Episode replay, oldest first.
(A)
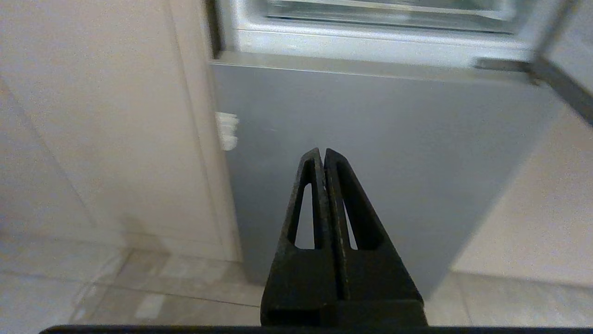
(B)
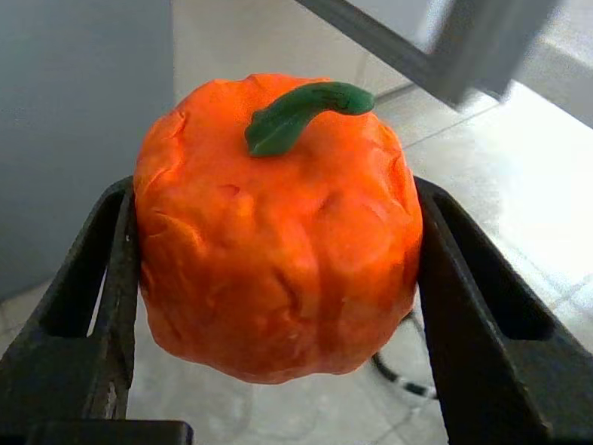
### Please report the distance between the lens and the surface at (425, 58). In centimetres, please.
40.8

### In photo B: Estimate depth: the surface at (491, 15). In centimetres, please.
35.7

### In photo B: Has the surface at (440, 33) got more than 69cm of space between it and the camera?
nope

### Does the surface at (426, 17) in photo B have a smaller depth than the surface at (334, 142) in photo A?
yep

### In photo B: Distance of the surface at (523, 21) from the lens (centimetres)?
37.8

